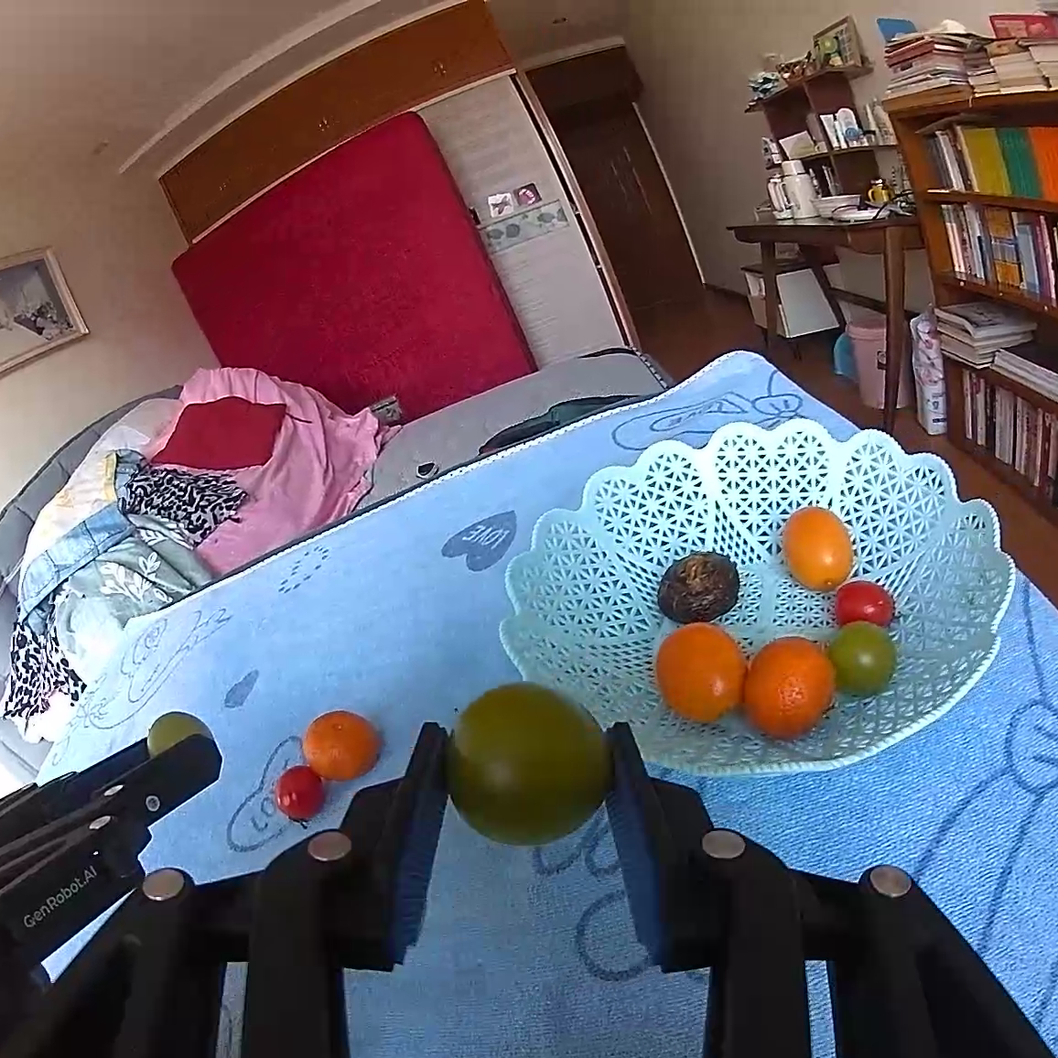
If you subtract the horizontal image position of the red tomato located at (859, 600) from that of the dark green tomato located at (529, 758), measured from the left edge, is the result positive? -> No.
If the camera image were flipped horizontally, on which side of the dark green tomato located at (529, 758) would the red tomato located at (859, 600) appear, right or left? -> Left.
